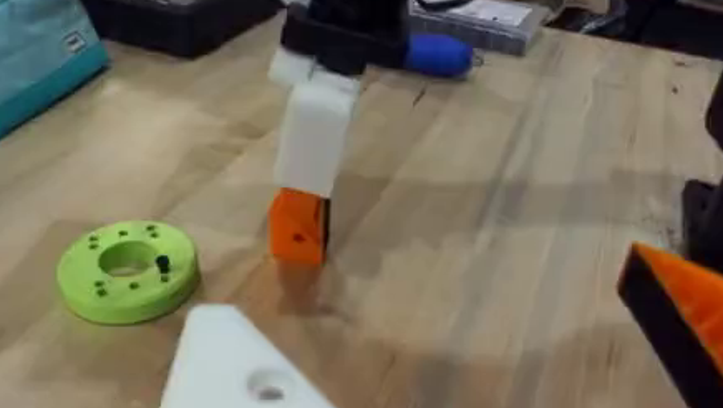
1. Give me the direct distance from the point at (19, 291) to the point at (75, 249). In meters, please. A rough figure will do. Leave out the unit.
0.04
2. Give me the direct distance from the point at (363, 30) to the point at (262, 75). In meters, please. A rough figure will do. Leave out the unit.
0.42
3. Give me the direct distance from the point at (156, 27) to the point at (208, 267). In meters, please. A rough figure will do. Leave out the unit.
0.41
